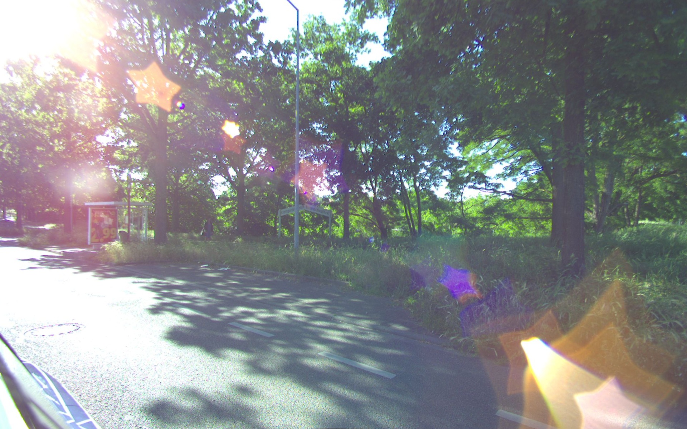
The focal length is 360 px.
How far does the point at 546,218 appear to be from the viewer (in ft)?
79.0

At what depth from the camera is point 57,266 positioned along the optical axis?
489 inches

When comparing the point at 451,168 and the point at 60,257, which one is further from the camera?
the point at 451,168

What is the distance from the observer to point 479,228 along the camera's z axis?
2366 cm

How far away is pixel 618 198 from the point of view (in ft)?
105

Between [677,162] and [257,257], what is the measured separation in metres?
30.9

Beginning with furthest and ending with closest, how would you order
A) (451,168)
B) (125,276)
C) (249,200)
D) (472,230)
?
(249,200), (451,168), (472,230), (125,276)

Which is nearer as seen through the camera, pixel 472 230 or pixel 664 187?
pixel 472 230

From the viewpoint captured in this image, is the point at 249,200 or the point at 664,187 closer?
the point at 249,200

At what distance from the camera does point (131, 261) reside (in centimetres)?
1270

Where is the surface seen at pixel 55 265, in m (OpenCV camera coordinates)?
(-10.15, 1.83, 12.81)

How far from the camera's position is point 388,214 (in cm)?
2663

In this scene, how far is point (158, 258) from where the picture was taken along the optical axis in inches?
514

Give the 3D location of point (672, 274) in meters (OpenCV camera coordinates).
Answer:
(5.29, 0.93, 5.64)

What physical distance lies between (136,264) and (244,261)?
4267 millimetres

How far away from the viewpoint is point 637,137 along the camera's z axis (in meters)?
6.47

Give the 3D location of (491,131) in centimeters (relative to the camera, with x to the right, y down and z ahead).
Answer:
(344, -178, 800)

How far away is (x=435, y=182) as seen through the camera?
2123 centimetres

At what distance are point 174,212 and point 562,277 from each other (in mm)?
32329

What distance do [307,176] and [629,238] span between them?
12.6m

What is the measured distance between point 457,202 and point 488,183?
2.86 meters

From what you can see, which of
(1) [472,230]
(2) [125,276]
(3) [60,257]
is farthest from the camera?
(1) [472,230]

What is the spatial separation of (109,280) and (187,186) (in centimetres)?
2432
